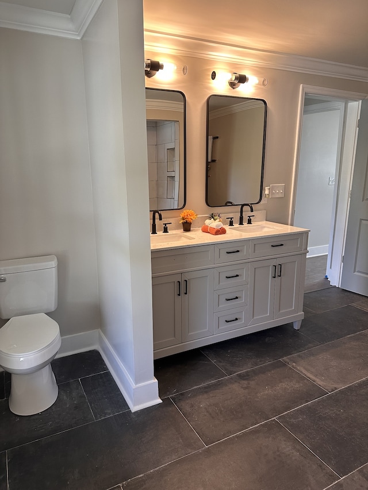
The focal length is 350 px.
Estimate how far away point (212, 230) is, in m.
2.68
